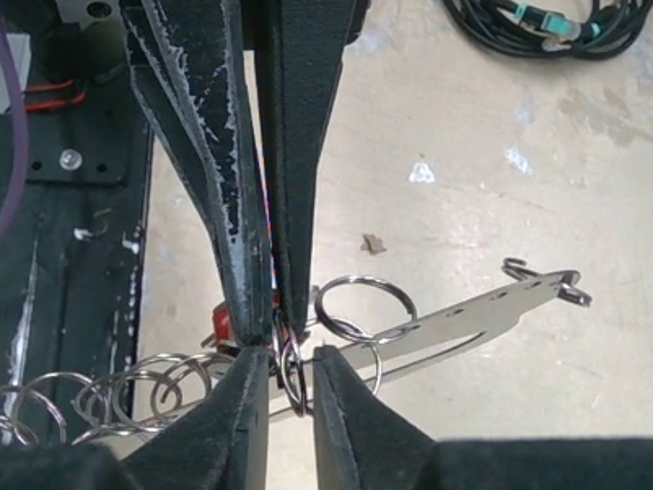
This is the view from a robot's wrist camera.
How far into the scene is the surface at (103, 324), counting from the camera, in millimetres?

413 millimetres or so.

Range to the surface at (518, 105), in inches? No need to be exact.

Somewhere near 20 inches.

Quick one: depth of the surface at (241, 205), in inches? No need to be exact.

Roughly 5 inches from the viewpoint.

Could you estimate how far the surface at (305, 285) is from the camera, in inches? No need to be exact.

The surface at (305, 285) sits about 6 inches away.

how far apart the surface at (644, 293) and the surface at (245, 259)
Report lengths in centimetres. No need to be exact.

40 centimetres

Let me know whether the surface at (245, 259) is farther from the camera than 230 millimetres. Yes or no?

No.

